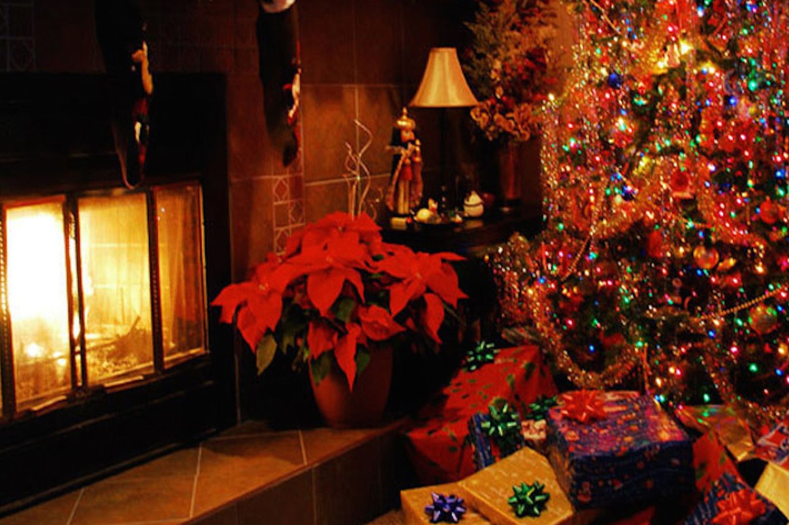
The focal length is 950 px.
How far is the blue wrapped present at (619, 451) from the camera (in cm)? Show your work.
Edge pixels: (546, 451), (693, 451)
Actual size ≈ 35.4 cm
Apparent size = 693 − 546 = 147 px
Distance = focal length × actual size / apparent size = 950 × 35.4 / 147 = 228.8 cm
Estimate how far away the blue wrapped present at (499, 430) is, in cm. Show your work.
Edge pixels: (469, 444), (520, 417)
Actual size ≈ 16.2 cm
Apparent size = √((520 − 469)² + (444 − 417)²) = 58 px
Distance = focal length × actual size / apparent size = 950 × 16.2 / 58 = 265.3 cm
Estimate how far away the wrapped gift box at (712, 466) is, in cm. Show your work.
Edge pixels: (696, 439), (718, 479)
Actual size ≈ 11.5 cm
Apparent size = √((718 − 696)² + (479 − 439)²) = 46 px
Distance = focal length × actual size / apparent size = 950 × 11.5 / 46 = 237.5 cm
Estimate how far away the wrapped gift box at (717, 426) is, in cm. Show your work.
Edge pixels: (677, 406), (751, 457)
Actual size ≈ 24.4 cm
Apparent size = √((751 − 677)² + (457 − 406)²) = 90 px
Distance = focal length × actual size / apparent size = 950 × 24.4 / 90 = 257.6 cm
